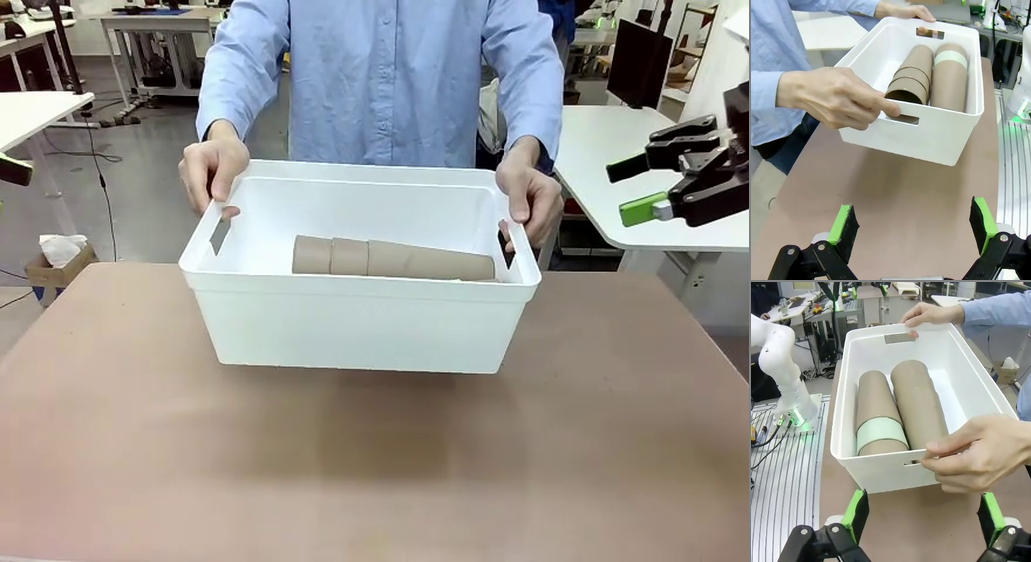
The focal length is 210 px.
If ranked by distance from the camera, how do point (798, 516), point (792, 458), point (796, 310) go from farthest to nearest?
point (796, 310), point (792, 458), point (798, 516)

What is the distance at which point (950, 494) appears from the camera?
49.4cm

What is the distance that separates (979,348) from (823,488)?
9.901 ft

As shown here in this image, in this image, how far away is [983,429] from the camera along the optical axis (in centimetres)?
20.2

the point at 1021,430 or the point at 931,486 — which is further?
the point at 931,486

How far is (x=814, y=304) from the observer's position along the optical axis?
2.088m

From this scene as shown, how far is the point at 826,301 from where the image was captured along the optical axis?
2188 mm

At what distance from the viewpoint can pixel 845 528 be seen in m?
0.090

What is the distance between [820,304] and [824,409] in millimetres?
1852

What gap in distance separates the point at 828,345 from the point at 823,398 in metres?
1.793

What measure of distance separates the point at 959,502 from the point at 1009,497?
0.145 meters

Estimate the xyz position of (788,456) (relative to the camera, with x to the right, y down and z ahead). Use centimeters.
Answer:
(-41.5, 13.5, 76.4)

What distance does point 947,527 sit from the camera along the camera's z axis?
1.433 feet

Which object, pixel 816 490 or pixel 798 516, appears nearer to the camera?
pixel 798 516

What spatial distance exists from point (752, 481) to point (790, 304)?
2.544 metres

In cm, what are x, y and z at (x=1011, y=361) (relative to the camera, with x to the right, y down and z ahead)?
(140.7, -73.2, 209.8)

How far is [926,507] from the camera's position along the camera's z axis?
1.565ft

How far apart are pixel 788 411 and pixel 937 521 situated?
0.717m

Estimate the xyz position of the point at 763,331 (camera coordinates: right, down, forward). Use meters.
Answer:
(-0.454, -0.319, 0.590)

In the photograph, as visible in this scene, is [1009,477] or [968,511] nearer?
[968,511]

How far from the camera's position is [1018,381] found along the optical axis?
7.449 ft

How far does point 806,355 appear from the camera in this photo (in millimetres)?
2287

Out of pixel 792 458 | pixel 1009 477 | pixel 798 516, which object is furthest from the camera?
pixel 792 458
